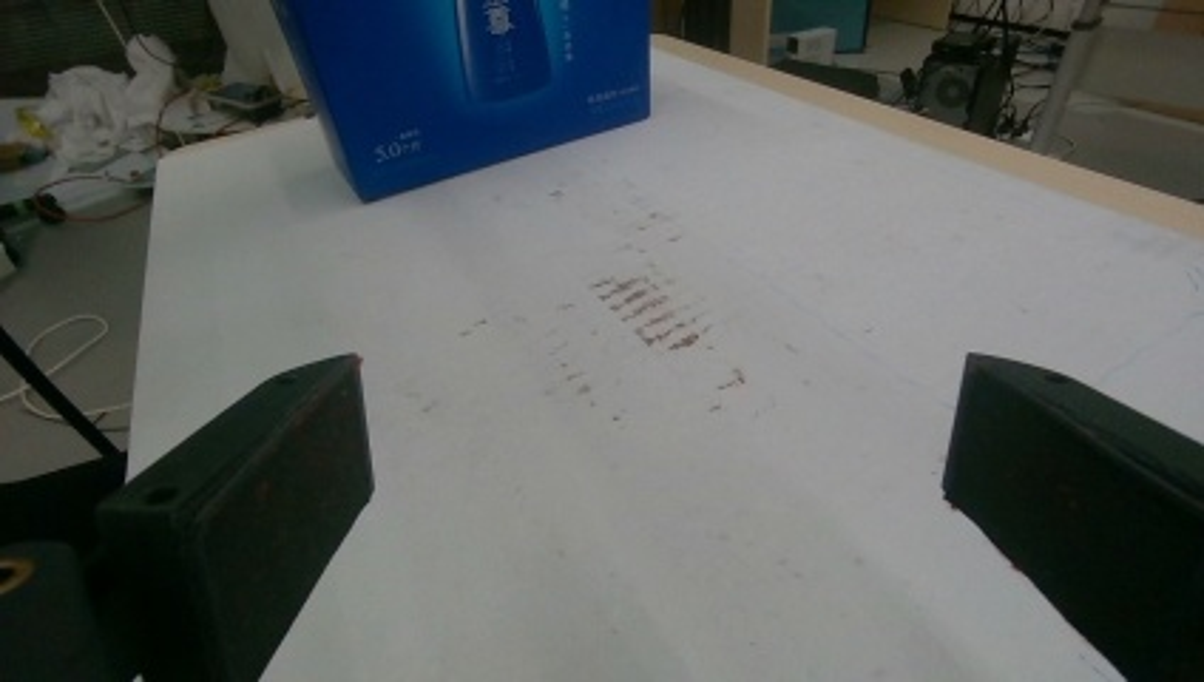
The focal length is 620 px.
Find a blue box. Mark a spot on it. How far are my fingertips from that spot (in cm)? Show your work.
Where the fingertips would meet: pixel (650, 376), depth ≈ 11.2 cm
Blue box: pixel (469, 86), depth ≈ 45.7 cm
Forward = object depth - fingertip depth = 45.7 - 11.2 = 34.5 cm
Right of the fingertips ≈ -10.6 cm
Down from the fingertips ≈ -19.4 cm
Distance = √(forward² + right² + down²) = √(34.5² + (-10.6)² + (-19.4)²) = 41.0 cm
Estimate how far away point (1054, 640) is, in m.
0.190
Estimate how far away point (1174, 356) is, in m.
0.274
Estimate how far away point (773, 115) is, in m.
0.542
